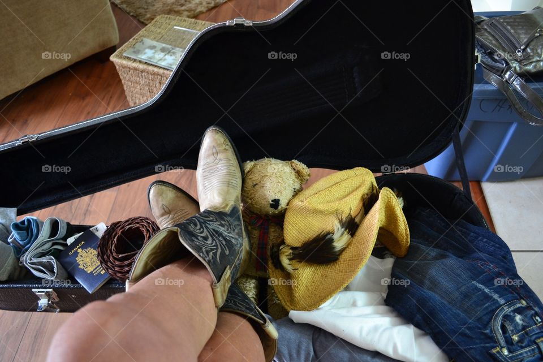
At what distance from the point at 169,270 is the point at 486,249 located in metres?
0.56

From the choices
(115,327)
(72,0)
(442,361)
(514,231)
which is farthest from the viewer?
(72,0)

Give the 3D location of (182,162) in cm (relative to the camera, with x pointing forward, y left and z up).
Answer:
(86, 20, 4)

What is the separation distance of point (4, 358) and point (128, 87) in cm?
83

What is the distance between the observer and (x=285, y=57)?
75cm

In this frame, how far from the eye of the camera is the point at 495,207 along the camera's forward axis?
3.56 feet

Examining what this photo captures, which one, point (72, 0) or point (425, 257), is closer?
point (425, 257)

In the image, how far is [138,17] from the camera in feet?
5.74

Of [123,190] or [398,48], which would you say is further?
[123,190]

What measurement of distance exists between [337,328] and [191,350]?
0.29 meters

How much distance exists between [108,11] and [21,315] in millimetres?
1090

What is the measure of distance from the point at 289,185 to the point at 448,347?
0.38m

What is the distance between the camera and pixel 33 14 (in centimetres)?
126

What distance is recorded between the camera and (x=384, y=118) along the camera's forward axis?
2.75 ft

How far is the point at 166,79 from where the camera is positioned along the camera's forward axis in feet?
3.74

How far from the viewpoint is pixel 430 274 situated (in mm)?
656

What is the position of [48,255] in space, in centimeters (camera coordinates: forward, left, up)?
(75, 44, -15)

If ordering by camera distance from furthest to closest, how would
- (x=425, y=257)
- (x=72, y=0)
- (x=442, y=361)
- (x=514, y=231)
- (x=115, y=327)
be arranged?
(x=72, y=0) → (x=514, y=231) → (x=425, y=257) → (x=442, y=361) → (x=115, y=327)

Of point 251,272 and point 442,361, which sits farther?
point 251,272

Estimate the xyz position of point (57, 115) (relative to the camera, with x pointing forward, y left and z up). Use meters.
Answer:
(1.39, 0.78, 0.24)

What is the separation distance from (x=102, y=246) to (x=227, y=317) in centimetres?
34

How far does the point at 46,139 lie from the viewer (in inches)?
29.6

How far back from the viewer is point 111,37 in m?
1.49
